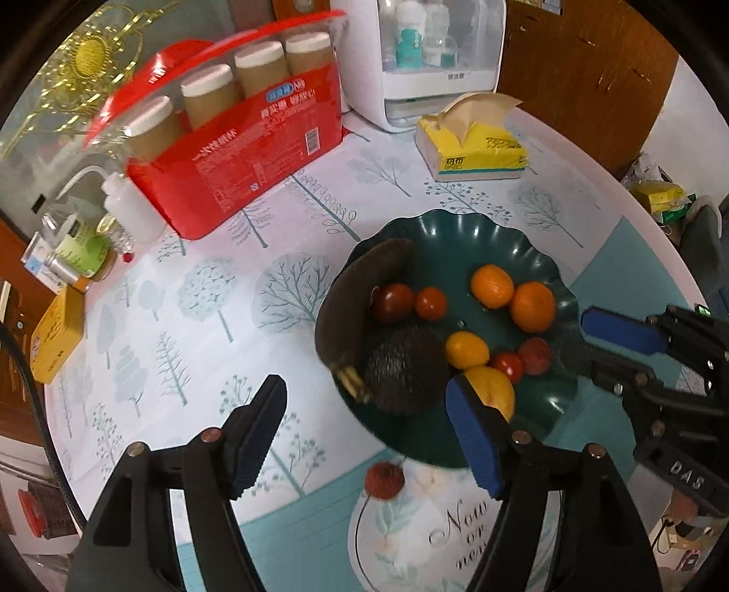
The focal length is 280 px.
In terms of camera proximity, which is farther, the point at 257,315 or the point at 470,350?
the point at 257,315

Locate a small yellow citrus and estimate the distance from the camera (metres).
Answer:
(466, 349), 0.204 metres

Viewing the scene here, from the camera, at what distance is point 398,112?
13.48 inches

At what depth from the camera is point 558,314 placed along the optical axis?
225 millimetres

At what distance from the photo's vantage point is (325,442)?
21.4 centimetres

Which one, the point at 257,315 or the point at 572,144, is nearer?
the point at 257,315

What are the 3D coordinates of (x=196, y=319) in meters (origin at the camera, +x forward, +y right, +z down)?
(0.272, -0.184, 0.012)

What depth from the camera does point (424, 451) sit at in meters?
0.186

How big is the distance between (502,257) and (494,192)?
119 millimetres

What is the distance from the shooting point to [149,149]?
176mm

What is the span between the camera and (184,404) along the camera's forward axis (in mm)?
233

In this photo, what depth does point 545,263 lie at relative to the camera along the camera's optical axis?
239mm

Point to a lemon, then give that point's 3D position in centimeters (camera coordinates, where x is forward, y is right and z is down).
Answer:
(495,392), at (16.9, 8.9, 5.7)

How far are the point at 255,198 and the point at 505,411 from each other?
1.215ft

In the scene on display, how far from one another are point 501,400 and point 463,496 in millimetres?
98

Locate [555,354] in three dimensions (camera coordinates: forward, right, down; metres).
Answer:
(0.214, 0.179, 0.043)

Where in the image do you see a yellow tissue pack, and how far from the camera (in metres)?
(474,146), 0.282 metres

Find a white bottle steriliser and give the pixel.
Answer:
[424, 59]

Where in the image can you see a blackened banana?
(356,292)

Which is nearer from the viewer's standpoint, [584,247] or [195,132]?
[195,132]

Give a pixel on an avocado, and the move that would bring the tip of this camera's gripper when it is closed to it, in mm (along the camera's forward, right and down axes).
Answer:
[406, 369], offset (48, 29, 5)

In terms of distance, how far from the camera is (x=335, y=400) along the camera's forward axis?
0.230 m

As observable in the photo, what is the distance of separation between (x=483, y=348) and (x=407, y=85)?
0.347 metres
